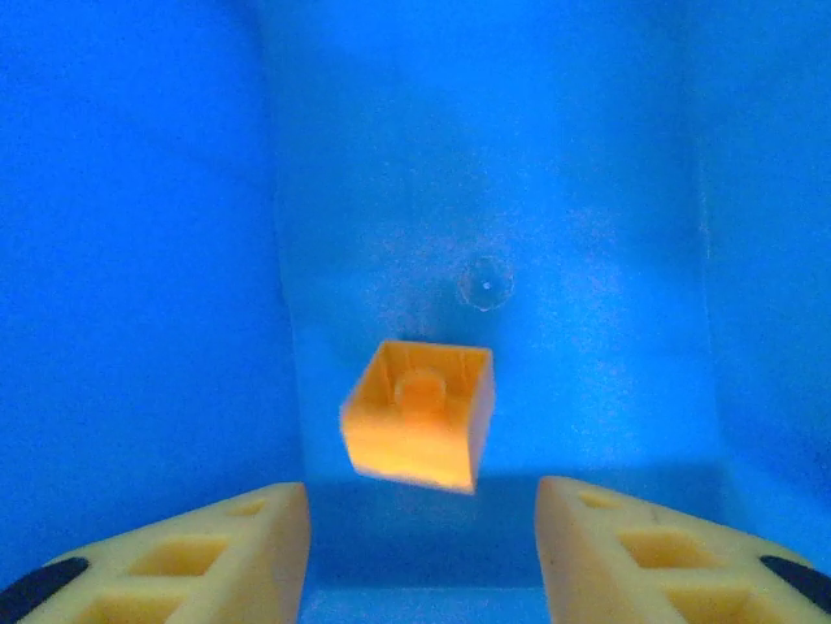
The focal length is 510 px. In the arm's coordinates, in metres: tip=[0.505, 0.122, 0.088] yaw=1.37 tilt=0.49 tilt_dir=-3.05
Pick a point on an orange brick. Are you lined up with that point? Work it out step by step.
Orange brick: pixel (431, 445)
Where the gripper would land: (431, 485)
Gap right in the image ≈ 0.000 m
Gap up in the image ≈ 0.008 m
Image right, in the arm's axes = (cos(yaw), sin(yaw)) = (cos(1.37), sin(1.37)) = (0.199, 0.980)
Image up, in the arm's axes = (-sin(yaw), cos(yaw)) = (-0.980, 0.199)
Move = gap right * image right + gap up * image up = 0.000 * (0.199, 0.980) + 0.008 * (-0.980, 0.199) = (-0.008, 0.002) m
New position = tip + move = (0.505, 0.122) + (-0.008, 0.002) = (0.497, 0.124) m
Distance to move = sqrt((-0.008)^2 + 0.002^2) = 0.008 m
Lined up (within 0.02 m)? 0.008 < 0.02, so yes
